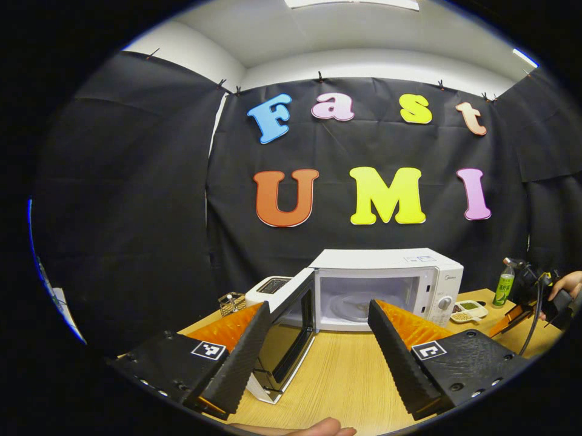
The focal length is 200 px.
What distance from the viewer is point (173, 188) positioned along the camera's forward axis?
0.77 meters

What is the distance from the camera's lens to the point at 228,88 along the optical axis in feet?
3.18

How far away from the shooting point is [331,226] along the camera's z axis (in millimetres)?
820

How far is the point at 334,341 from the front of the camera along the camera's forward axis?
41.1 cm

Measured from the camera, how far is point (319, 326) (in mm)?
466

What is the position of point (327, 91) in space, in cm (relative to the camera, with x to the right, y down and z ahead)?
(16.6, -80.8, 85.9)

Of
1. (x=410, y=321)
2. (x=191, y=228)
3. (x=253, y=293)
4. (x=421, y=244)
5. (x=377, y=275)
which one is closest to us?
(x=410, y=321)

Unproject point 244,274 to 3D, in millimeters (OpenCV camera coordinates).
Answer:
(-238, 311, 912)

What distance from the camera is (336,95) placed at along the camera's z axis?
2.773ft

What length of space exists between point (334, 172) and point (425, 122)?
59.5cm

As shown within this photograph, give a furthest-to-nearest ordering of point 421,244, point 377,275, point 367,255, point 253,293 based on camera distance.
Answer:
1. point 421,244
2. point 367,255
3. point 253,293
4. point 377,275

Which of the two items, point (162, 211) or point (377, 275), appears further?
point (162, 211)

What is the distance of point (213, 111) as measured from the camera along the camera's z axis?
2.962 ft

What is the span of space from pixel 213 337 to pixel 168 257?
32.43 inches

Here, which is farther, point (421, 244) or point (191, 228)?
point (191, 228)

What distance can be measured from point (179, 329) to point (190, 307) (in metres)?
0.15

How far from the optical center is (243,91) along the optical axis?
3.215ft

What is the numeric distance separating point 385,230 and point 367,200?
0.17m

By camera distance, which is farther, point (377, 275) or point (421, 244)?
point (421, 244)

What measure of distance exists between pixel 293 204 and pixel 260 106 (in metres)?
0.70

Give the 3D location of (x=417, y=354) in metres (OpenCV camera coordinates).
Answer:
(0.053, 0.071, 0.052)

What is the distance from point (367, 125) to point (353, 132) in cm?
8.9

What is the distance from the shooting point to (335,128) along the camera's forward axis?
847mm
